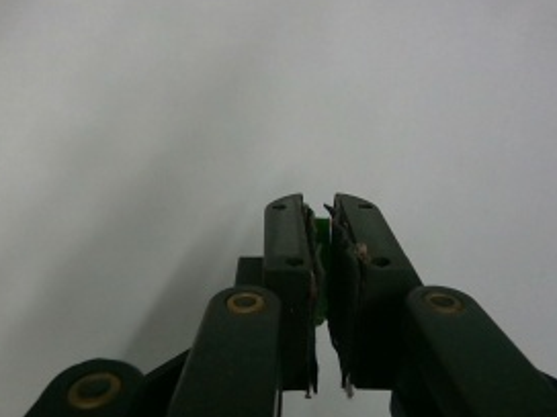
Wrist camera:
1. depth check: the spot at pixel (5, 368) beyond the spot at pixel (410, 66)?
No.
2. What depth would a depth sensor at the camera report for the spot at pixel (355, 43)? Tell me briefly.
Around 16.7 centimeters.
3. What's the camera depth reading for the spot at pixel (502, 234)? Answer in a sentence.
It's 15.5 centimeters away.
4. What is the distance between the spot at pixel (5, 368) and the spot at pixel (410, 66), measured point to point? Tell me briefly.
Approximately 16.9 centimeters.
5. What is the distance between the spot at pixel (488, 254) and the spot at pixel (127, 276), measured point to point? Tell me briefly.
Straight line: 12.1 centimeters.
